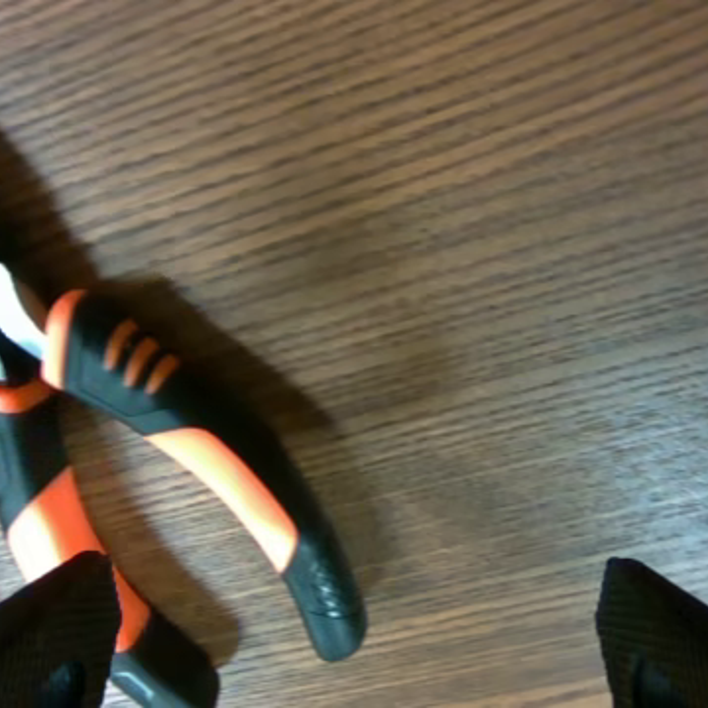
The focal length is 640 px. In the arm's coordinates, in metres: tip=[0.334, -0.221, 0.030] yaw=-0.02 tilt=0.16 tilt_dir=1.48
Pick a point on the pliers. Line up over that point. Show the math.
Pliers: pixel (73, 347)
Going straight down, the gripper lands at: (355, 464)
Error right in the image ~ -0.051 m
Error up in the image ~ 0.029 m
Image right, in the arm's axes = (cos(yaw), sin(yaw)) = (cos(-0.02), sin(-0.02)) = (1.000, -0.020)
Image up, in the arm's axes = (-sin(yaw), cos(yaw)) = (0.020, 1.000)
Move = error right * image right + error up * image up = -0.051 * (1.000, -0.020) + 0.029 * (0.020, 1.000) = (-0.050, 0.030) m
New position = tip + move = (0.334, -0.221) + (-0.050, 0.030) = (0.284, -0.191) m
Distance to move = sqrt((-0.050)**2 + 0.030**2) = 0.058 m
Already lined up (within 0.02 m)? 0.058 >= 0.02, so no
